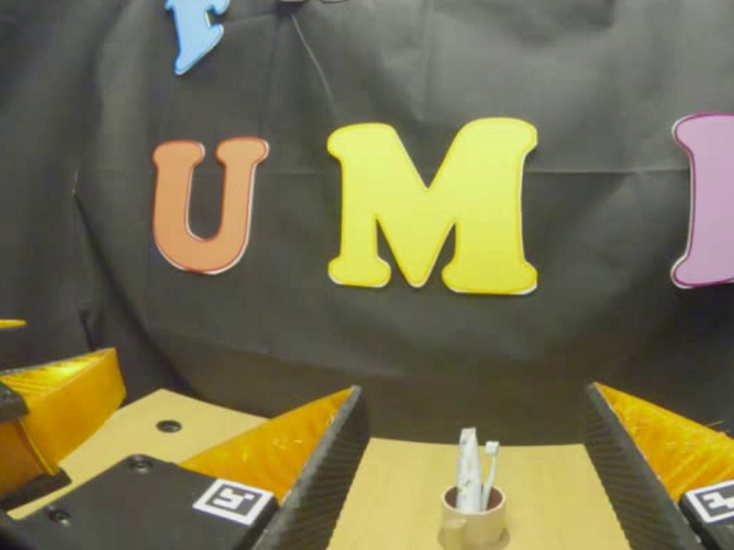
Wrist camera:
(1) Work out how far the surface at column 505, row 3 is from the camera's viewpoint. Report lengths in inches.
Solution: approx. 23.7 inches
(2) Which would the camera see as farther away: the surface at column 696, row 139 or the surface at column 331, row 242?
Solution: the surface at column 331, row 242
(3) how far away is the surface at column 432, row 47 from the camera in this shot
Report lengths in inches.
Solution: approx. 26.0 inches
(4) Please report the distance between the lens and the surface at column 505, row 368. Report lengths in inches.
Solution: approx. 26.4 inches
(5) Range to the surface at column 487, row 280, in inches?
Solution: approx. 26.1 inches
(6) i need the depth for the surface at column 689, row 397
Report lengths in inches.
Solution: approx. 22.9 inches
